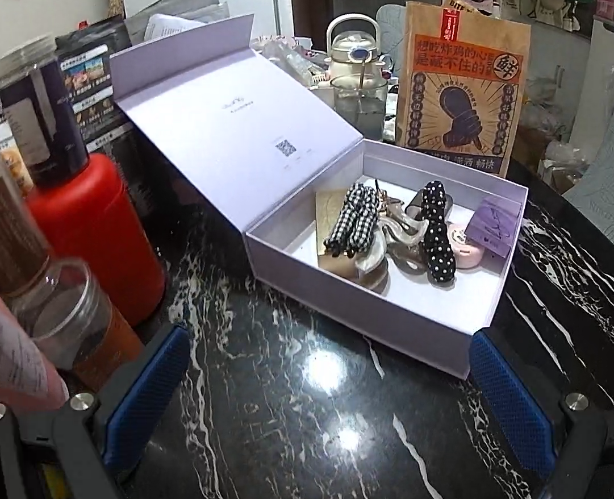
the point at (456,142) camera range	15.5 in.
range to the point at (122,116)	13.1 in.
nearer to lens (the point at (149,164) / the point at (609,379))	The point at (609,379).
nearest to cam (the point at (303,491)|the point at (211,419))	The point at (303,491).
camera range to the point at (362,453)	8.5 in.
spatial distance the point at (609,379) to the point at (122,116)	22.1 in.
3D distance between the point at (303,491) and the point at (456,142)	16.0 in.
